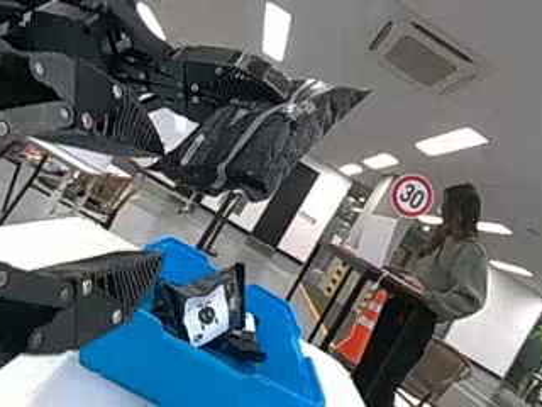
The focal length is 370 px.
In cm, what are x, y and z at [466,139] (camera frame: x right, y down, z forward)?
(204.2, -66.5, 376.3)

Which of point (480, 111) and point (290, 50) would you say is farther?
point (290, 50)

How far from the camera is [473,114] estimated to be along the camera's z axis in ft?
10.99

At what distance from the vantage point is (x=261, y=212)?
235.84 inches

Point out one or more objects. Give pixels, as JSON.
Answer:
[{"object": "held packet", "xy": [265, 144]}]

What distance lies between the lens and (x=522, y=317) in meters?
5.77

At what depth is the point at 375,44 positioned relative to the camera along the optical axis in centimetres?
324.7

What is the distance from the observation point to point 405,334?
172.4cm

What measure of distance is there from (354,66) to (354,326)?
8.581 feet

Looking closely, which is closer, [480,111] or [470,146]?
[480,111]

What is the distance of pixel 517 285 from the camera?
19.297ft

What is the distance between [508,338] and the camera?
18.802 ft

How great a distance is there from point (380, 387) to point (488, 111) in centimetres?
264.9

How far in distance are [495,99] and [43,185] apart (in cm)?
363.7

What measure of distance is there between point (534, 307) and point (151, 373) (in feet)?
23.52

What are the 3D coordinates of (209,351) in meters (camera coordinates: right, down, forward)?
(-0.078, 0.186, 0.463)

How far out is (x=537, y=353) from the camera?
18.664ft

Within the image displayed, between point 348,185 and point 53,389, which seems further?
point 348,185
